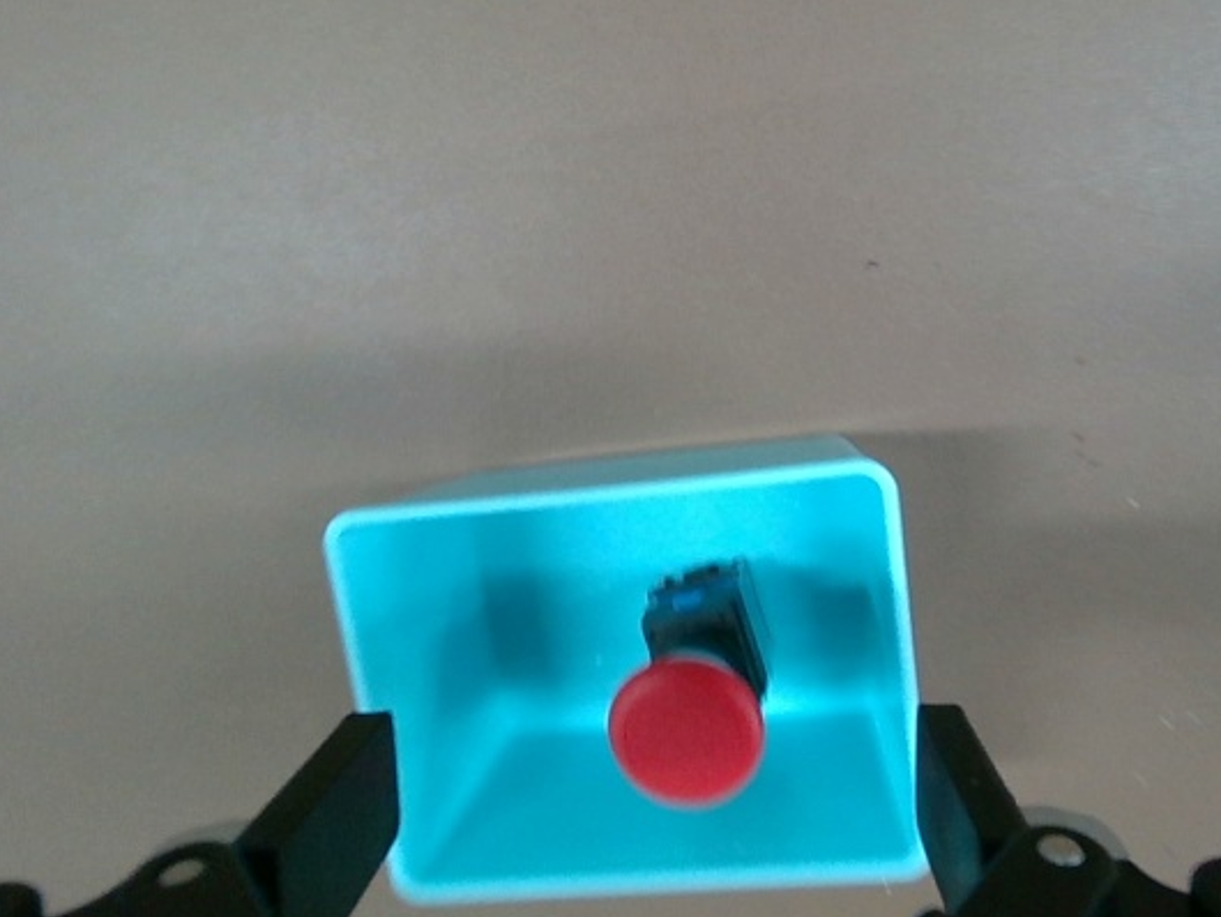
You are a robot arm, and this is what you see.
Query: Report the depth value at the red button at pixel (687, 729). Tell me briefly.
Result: It's 21.5 cm away.
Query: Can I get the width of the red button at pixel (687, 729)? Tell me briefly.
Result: roughly 3.8 cm
